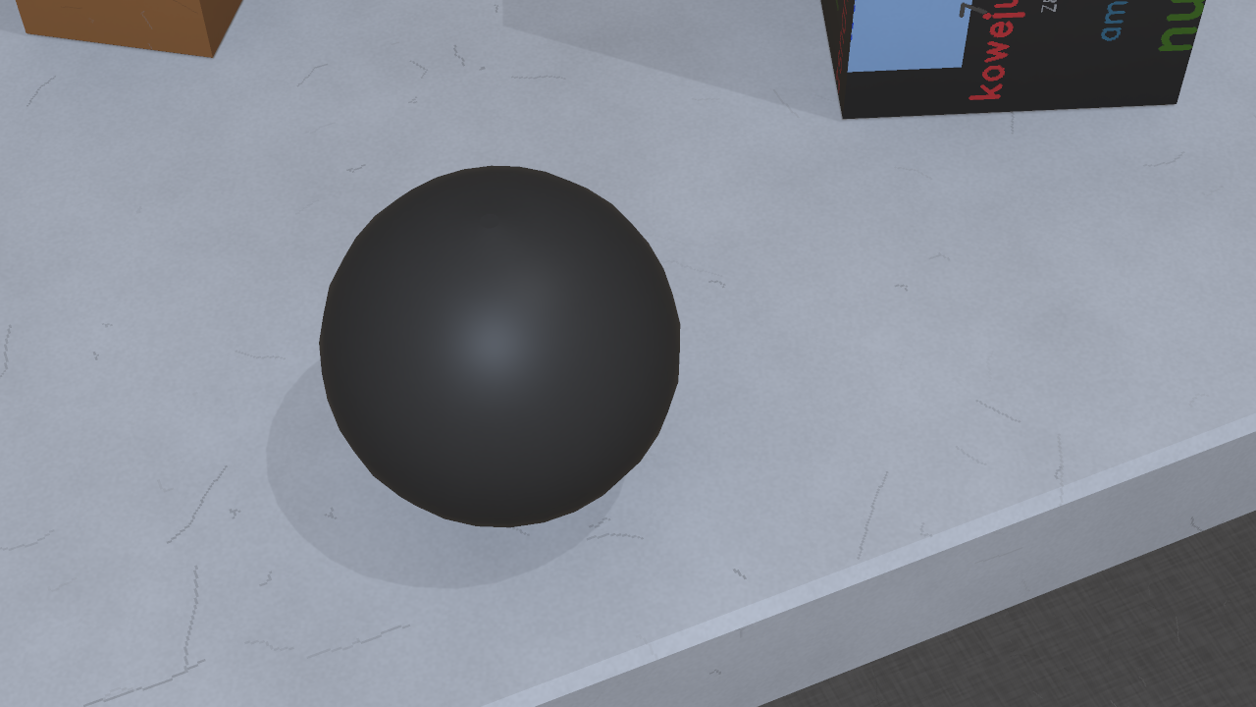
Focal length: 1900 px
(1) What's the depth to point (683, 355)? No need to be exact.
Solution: Around 31 cm.
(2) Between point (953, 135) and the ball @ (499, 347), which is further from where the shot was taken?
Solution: Point (953, 135) is further away.
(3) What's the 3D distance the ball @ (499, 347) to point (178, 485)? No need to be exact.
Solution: I'd say 7 cm.
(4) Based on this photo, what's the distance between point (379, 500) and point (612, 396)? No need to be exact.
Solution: 5 cm or so.
